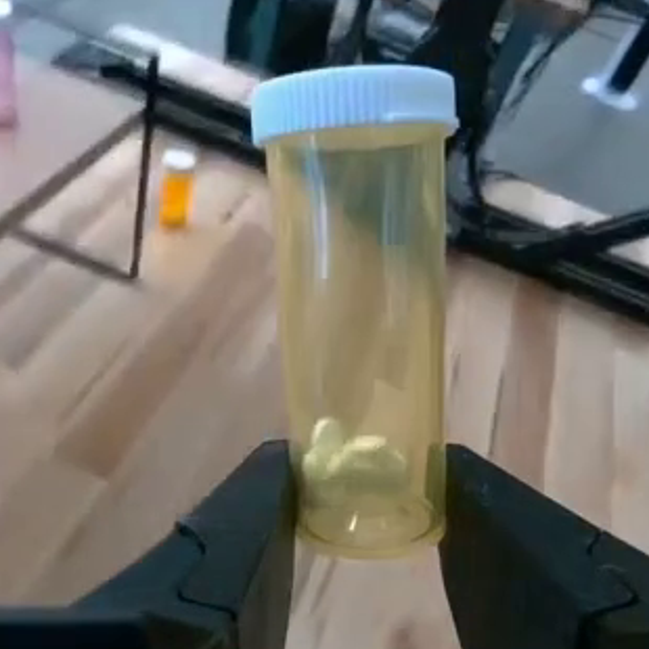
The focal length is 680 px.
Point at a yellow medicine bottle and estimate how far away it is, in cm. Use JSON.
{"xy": [356, 315], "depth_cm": 9.3}
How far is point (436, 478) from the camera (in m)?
0.10
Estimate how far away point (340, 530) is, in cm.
9.9
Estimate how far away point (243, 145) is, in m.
0.67
